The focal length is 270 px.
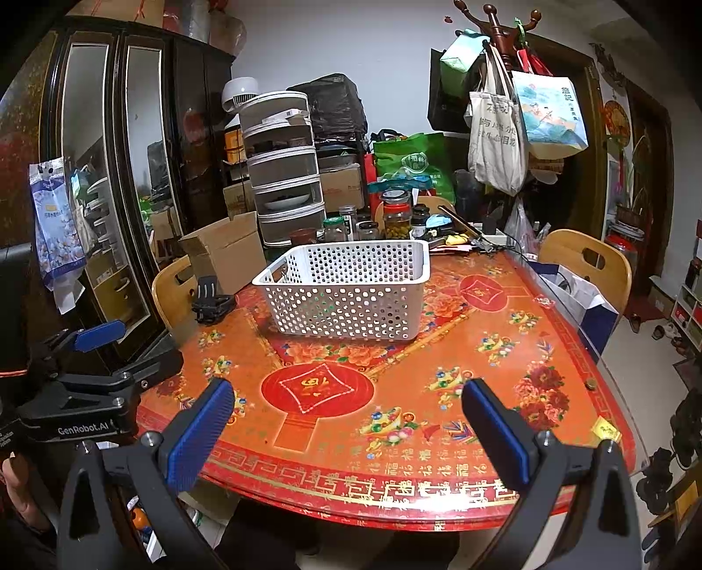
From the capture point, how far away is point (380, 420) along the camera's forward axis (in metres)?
0.325

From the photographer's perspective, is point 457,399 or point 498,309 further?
point 498,309

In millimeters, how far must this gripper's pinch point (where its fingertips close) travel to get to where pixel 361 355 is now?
322

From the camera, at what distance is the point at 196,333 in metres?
0.567

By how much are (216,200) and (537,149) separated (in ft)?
4.804

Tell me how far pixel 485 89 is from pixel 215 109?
1.326m

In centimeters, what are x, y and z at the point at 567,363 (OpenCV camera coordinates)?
(36.2, 10.4, 32.8)

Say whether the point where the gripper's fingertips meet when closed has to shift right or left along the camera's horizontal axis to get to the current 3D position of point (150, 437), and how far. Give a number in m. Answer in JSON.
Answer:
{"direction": "left", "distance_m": 0.067}

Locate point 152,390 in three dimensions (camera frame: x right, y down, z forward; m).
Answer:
(-0.382, 0.174, 0.400)

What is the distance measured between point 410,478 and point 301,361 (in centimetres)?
26.8

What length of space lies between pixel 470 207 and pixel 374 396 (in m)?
1.207

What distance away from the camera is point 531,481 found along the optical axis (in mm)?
51

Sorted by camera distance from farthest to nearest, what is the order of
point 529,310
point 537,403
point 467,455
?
point 529,310 → point 537,403 → point 467,455

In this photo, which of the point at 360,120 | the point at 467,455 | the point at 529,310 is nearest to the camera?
the point at 467,455

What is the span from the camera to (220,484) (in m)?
0.255

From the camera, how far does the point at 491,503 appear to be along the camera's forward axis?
0.193m

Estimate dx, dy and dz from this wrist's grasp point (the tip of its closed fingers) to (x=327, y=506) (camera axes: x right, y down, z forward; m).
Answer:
(-0.023, 0.185, 0.098)

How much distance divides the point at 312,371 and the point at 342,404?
91 mm

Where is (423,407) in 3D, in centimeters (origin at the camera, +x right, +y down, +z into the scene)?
(10.0, 14.2, 33.1)

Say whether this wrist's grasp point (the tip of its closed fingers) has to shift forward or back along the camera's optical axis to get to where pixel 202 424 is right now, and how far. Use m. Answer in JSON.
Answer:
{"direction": "back", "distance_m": 0.049}

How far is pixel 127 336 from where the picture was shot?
2.436 feet

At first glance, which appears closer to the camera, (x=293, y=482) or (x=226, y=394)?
(x=226, y=394)

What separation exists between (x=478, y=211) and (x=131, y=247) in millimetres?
1549

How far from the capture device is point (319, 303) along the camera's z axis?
17.06 inches

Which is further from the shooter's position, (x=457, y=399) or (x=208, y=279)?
(x=208, y=279)

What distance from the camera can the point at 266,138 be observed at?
2.451ft

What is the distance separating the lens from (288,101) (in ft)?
2.139
